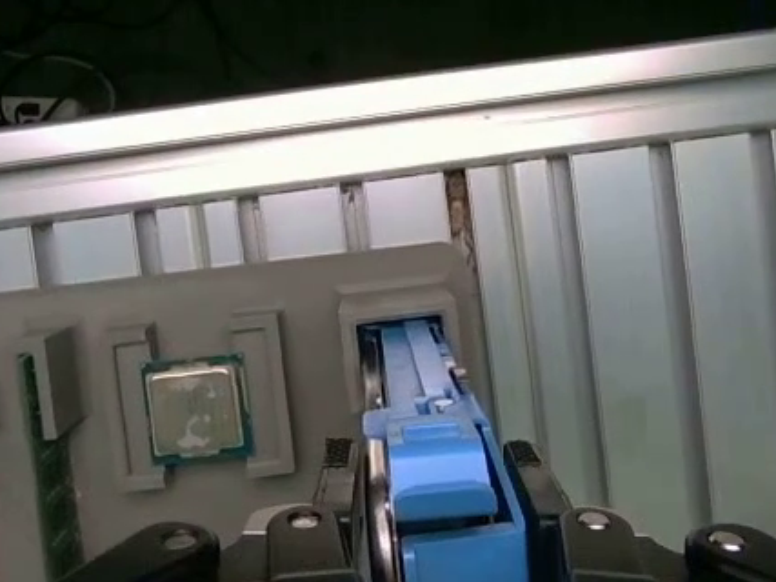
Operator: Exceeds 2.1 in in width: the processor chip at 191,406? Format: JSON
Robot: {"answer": false}
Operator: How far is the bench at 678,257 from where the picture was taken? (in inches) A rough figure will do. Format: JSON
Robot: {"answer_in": 11}
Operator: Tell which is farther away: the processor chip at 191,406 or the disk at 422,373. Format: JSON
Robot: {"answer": "processor chip"}
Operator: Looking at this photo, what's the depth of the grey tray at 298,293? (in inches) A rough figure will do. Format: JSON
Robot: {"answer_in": 11}
